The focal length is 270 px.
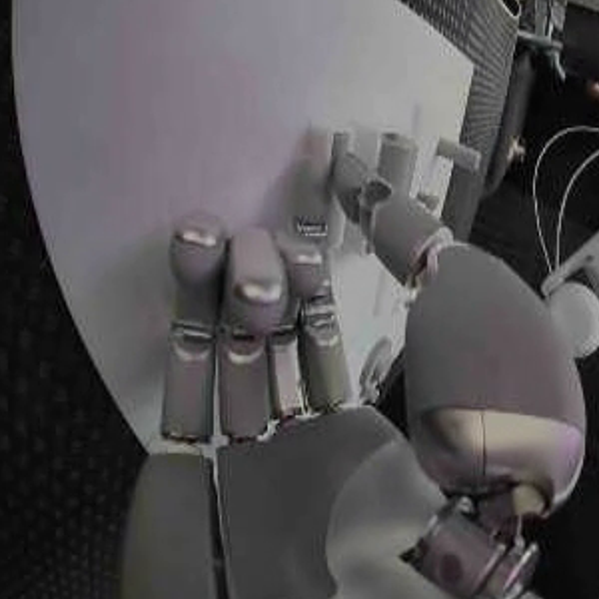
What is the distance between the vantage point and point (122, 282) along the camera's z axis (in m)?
0.089

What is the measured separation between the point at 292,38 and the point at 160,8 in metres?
0.055

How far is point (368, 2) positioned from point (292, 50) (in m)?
0.058

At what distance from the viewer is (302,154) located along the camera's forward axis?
0.403ft

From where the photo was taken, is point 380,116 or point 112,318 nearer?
point 112,318

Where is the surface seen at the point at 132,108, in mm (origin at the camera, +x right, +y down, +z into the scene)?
(-55, -44, 68)

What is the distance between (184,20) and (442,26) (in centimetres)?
22.0

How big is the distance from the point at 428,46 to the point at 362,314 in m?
0.200

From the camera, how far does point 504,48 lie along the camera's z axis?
303mm

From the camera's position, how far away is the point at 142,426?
0.119 m

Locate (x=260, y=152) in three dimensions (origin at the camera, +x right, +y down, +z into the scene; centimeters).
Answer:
(-1.8, -4.9, 10.7)

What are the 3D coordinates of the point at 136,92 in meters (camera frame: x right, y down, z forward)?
(-0.053, -0.048, 0.066)

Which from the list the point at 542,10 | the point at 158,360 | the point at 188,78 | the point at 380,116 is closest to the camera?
the point at 188,78

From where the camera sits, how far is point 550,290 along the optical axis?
0.935 feet

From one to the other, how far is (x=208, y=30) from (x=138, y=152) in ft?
0.131

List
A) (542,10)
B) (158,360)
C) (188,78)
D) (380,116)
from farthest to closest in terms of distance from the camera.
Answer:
(542,10), (380,116), (158,360), (188,78)

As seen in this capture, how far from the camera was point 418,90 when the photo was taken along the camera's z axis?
6.57 inches

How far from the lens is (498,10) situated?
0.739ft

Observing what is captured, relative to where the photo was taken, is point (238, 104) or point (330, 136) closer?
point (238, 104)

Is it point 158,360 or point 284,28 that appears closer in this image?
point 284,28

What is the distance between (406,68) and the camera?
146 millimetres

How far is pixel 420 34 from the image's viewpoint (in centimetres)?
14.0

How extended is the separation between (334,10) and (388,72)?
0.059 metres
